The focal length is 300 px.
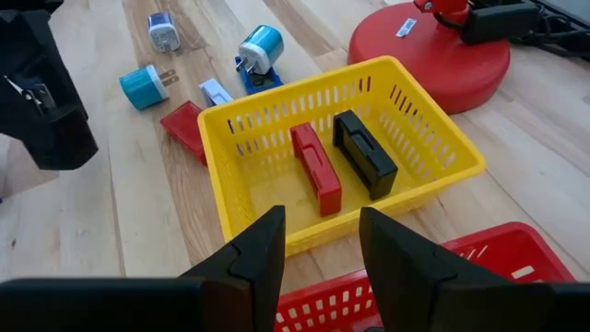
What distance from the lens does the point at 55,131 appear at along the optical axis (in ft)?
0.644

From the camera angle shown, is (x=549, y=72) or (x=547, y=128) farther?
(x=549, y=72)

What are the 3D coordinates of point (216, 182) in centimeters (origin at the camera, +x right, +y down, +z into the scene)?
(-4.7, 0.8, 17.6)

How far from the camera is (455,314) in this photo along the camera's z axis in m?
0.053

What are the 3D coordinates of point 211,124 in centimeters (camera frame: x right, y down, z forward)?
(-6.0, -3.0, 21.3)

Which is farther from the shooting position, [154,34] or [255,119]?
[154,34]

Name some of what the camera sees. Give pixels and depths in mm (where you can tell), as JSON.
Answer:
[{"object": "red tray", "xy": [511, 254], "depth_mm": 158}, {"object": "yellow tray", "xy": [341, 171]}]

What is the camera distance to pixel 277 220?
0.091 m

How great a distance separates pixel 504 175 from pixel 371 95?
12.0 centimetres

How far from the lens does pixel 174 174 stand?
252mm

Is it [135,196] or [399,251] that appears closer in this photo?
[399,251]

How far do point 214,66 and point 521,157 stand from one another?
0.304 meters

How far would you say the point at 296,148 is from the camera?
237 mm

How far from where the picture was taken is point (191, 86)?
1.030 feet

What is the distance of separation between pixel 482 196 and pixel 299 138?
0.143 m

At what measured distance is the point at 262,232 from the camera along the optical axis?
0.269 feet

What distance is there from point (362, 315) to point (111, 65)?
369 mm

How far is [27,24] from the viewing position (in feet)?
0.641
